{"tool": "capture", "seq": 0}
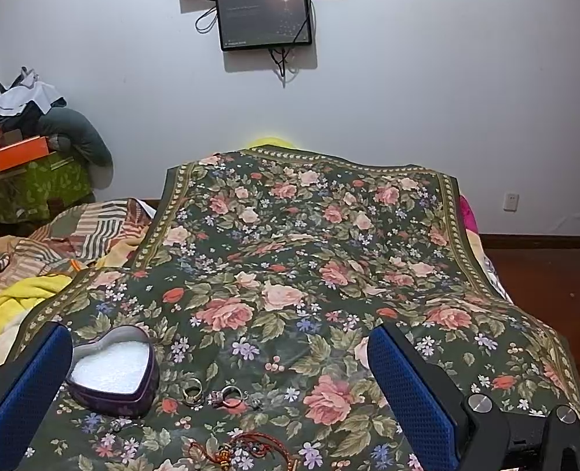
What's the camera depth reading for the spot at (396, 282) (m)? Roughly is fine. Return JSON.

{"answer_m": 0.63}

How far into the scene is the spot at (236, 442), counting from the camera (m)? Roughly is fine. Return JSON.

{"answer_m": 0.27}

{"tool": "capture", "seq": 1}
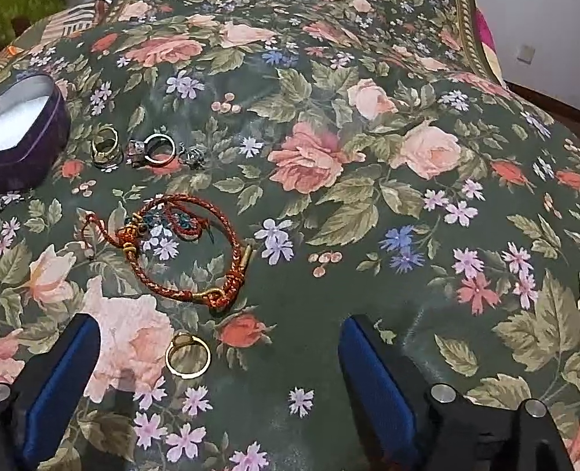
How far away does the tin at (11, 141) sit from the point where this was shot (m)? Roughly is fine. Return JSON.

{"answer_m": 0.18}

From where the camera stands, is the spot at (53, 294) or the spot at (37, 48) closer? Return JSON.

{"answer": "spot at (53, 294)"}

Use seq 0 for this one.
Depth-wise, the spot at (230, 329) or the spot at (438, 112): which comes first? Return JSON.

{"answer": "spot at (230, 329)"}

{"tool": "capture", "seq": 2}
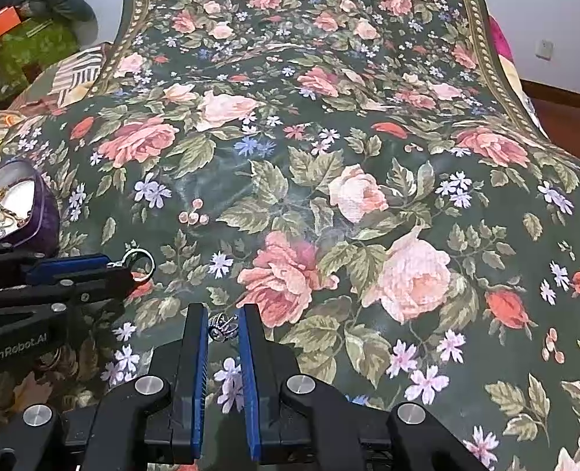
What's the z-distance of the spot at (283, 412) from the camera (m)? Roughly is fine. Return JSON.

{"answer_m": 0.07}

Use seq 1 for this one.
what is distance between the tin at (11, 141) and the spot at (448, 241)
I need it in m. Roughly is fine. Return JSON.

{"answer_m": 0.26}

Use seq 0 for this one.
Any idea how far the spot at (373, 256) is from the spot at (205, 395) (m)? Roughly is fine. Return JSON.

{"answer_m": 0.47}

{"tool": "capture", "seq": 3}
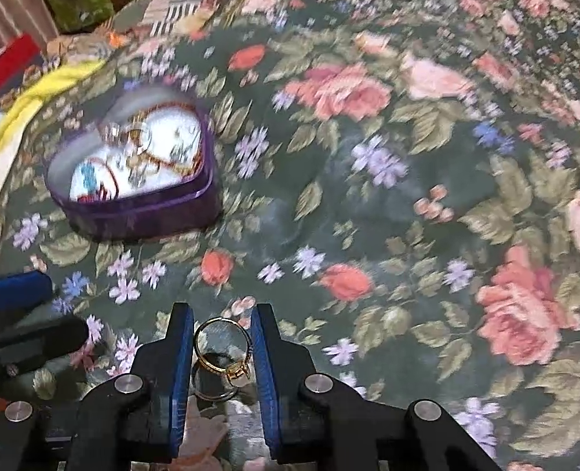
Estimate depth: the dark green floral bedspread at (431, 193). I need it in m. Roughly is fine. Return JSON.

{"answer_m": 0.17}

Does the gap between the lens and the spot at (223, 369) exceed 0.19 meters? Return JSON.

{"answer": false}

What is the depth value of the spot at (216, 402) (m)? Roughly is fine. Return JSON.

{"answer_m": 0.13}

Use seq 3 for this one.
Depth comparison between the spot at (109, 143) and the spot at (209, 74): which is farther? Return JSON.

{"answer": "spot at (209, 74)"}

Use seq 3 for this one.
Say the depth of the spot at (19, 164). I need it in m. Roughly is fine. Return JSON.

{"answer_m": 0.25}

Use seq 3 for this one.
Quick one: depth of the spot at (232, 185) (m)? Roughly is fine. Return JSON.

{"answer_m": 0.20}

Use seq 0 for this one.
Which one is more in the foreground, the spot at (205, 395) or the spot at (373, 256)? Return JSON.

{"answer": "spot at (205, 395)"}

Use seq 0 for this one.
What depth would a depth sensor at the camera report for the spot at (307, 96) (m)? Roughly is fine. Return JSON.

{"answer_m": 1.52}

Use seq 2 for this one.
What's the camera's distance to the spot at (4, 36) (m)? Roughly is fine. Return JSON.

{"answer_m": 0.96}

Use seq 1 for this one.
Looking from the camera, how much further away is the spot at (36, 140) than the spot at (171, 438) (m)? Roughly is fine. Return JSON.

{"answer_m": 0.07}

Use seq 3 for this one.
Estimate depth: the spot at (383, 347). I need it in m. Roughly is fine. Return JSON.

{"answer_m": 0.15}

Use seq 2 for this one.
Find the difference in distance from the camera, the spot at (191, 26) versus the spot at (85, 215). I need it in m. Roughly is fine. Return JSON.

{"answer_m": 0.32}

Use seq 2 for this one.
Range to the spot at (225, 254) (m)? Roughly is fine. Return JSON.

{"answer_m": 0.21}

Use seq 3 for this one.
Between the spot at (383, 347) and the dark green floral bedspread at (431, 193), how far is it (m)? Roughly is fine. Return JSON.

{"answer_m": 0.08}

